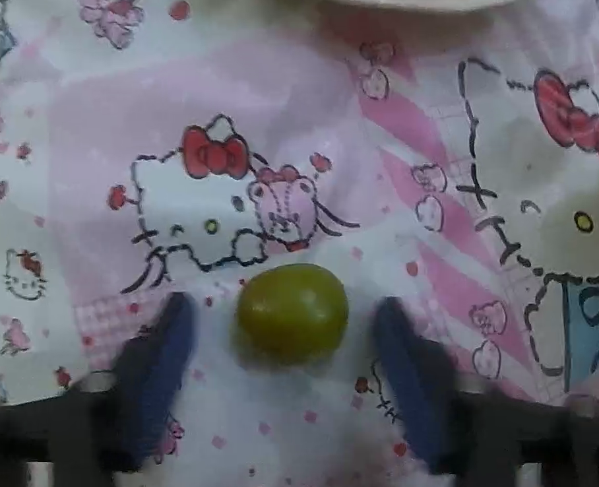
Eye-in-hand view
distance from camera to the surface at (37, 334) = 11.2 cm
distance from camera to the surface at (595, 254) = 13.3 cm
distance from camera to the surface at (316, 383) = 12.4 cm
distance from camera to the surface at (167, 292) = 12.2 cm
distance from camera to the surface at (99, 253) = 11.9 cm
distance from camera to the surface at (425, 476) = 11.5 cm
